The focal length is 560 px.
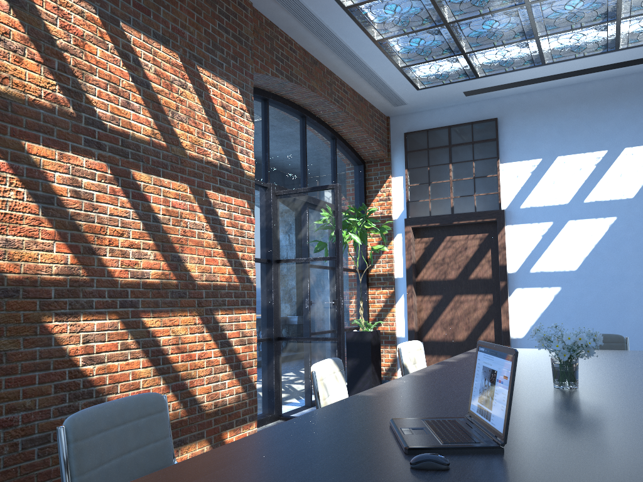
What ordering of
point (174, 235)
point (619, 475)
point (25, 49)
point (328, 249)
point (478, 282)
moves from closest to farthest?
1. point (619, 475)
2. point (25, 49)
3. point (174, 235)
4. point (328, 249)
5. point (478, 282)

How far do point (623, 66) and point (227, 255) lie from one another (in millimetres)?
6134

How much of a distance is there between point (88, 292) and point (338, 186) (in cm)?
304

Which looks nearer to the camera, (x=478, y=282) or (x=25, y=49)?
(x=25, y=49)

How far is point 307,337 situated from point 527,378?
3.12 meters

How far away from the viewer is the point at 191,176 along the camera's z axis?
423 centimetres

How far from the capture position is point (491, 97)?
7.64 m

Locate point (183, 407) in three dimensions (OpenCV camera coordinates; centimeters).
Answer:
(-100, 104, 403)

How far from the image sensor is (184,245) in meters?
4.12

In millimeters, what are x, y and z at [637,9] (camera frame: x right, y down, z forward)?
(3060, -2466, 5397)

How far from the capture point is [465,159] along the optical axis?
7763mm

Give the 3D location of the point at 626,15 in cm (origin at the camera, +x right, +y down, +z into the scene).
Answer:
(303, -246, 551)

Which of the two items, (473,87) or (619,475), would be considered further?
(473,87)

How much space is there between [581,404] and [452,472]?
43.3 inches

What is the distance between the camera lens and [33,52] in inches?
122

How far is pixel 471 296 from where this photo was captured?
304 inches

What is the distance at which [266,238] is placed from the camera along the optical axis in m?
6.00

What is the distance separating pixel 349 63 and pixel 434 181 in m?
2.31

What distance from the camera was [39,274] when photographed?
3.05 m

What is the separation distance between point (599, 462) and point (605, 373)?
73.6 inches

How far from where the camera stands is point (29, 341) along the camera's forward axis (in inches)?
117

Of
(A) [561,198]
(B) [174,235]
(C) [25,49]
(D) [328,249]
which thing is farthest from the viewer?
(A) [561,198]

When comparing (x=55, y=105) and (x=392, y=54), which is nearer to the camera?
(x=55, y=105)
